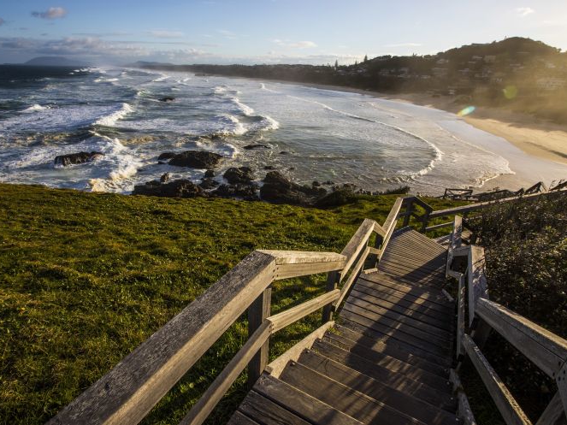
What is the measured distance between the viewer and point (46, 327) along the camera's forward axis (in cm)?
509

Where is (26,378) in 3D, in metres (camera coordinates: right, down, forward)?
(-3.17, 2.04, 4.09)

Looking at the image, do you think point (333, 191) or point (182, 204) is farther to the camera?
point (333, 191)

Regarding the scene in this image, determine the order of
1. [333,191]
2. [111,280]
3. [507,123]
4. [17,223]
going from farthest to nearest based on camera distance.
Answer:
[507,123], [333,191], [17,223], [111,280]

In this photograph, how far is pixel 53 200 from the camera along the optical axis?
604 inches

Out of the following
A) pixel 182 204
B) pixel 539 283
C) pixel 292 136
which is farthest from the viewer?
pixel 292 136

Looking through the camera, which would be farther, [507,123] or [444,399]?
[507,123]

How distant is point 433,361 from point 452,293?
2.73 meters

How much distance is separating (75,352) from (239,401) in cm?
263

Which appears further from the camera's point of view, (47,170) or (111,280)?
(47,170)

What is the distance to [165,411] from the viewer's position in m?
3.67

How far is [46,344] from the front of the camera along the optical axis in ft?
15.5

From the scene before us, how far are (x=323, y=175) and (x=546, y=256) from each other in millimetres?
23751

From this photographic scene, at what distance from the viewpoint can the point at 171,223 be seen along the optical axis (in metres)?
13.4

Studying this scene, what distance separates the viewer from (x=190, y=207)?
56.2 feet

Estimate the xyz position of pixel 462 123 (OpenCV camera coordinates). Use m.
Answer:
(30.97, -15.41, 56.19)

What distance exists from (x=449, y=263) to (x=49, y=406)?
25.0ft

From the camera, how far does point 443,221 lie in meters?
16.8

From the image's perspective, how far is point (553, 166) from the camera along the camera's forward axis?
3223 centimetres

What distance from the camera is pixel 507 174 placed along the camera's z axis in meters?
29.6

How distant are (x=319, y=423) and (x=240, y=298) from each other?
1270 mm

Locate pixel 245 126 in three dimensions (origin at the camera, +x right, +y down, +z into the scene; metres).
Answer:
(-5.26, -11.72, 44.94)

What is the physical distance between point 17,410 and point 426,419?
4.41 meters
